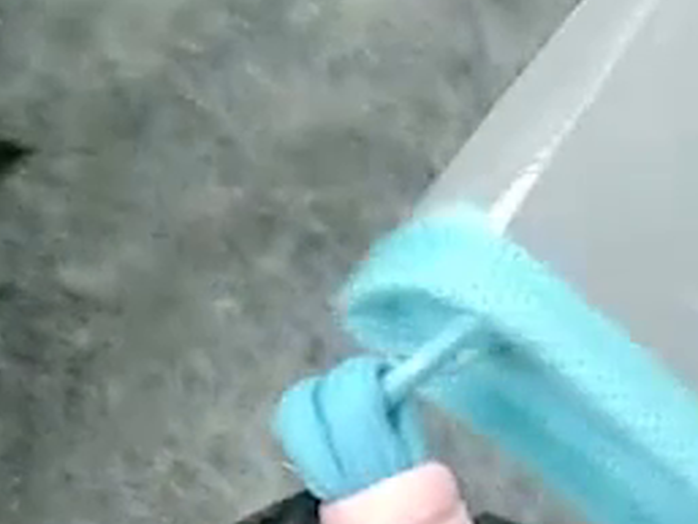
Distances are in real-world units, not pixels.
Q: Between the point at [400, 172] and the point at [202, 462], how far is it?
A: about 6.6 cm
Q: Farther one, the point at [365, 517] or the point at [186, 262]?
A: the point at [186, 262]
Q: depth from camera for the point at [283, 310]
A: about 23.1 cm
Q: Determine whether the point at [131, 88] is located at a distance greater than 40 cm from the camera. Write 1 for yes and 0 for no.
A: 0
Q: What's the z-distance of the point at [202, 462] from the camera?
A: about 22.5 cm
Q: depth from camera for the point at [400, 172]
A: about 23.6 cm
Q: What's the distance between the point at [283, 310] and the point at [186, 262]?
A: about 2.0 cm
Q: Depth of the point at [286, 384] from the viewer?
A: about 22.8 cm
